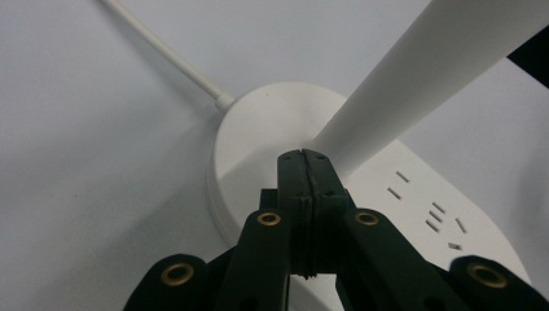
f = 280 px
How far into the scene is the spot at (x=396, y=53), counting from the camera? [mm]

70 mm.

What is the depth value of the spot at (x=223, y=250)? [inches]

5.2 in.

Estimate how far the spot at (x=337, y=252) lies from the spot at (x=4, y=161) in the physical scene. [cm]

14.3 cm.

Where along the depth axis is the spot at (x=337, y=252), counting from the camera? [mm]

76 mm.

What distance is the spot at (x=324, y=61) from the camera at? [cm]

21.9 cm.

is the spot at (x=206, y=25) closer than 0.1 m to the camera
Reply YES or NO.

NO.

